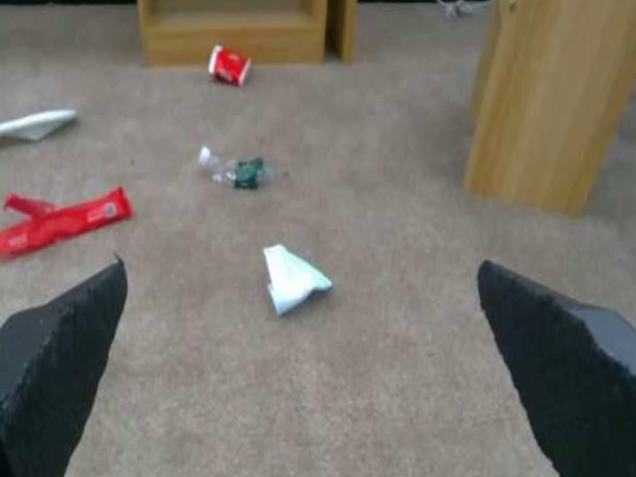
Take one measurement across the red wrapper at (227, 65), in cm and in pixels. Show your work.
True size ≈ 11.8 cm
Edges: (210, 58), (247, 73)
Apparent size = √((247 - 210)² + (73 - 58)²) = 40 px
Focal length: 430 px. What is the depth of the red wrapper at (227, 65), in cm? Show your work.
Depth = focal length · true size / apparent size = 430 · 11.8 / 40 = 126.8 cm
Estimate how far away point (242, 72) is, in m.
1.283
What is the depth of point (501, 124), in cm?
86.1
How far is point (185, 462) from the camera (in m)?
0.537
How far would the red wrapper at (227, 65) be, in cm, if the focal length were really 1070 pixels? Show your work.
Depth = focal length · true size / apparent size = 1070 · 11.8 / 40 = 315.6 cm
